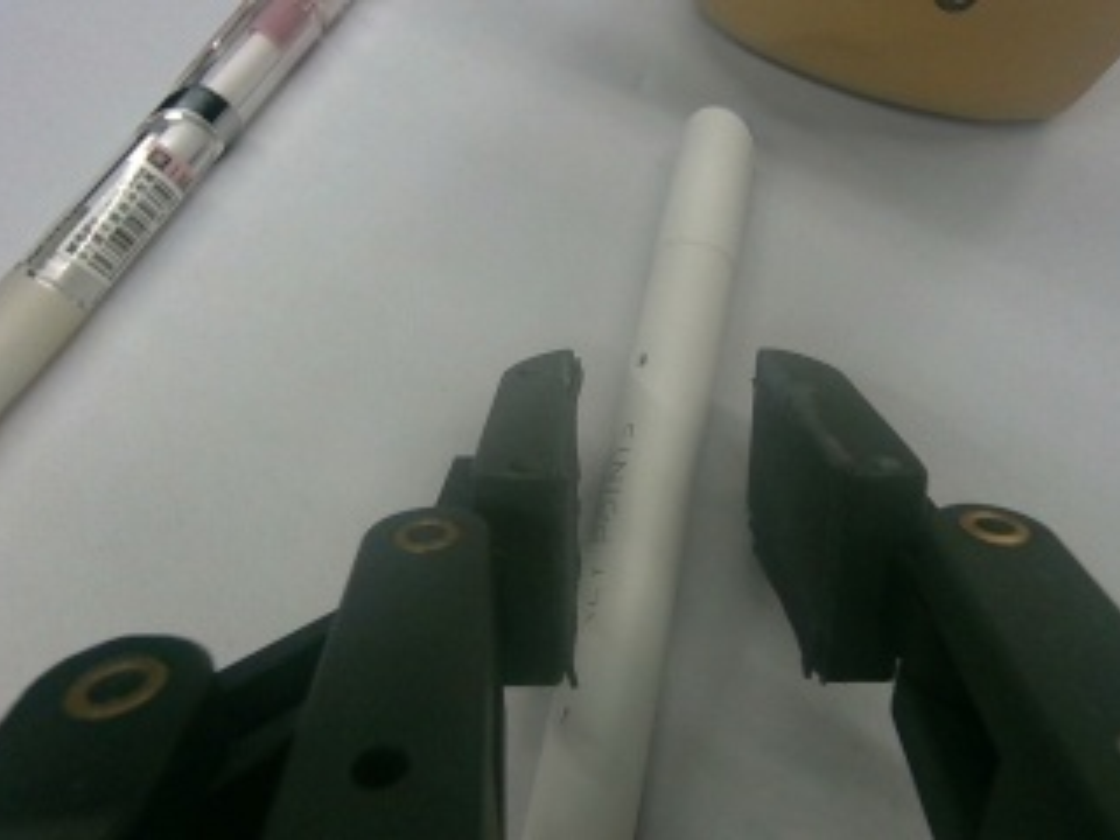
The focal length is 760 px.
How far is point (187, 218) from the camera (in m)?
0.13
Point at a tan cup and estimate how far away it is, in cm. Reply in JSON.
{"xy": [985, 61], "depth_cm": 11.5}
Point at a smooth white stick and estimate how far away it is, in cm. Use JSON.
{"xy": [589, 775], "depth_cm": 8.3}
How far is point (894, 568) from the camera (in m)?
0.07
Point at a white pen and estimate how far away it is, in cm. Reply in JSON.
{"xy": [8, 341], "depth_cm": 11.5}
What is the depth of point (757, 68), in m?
0.14
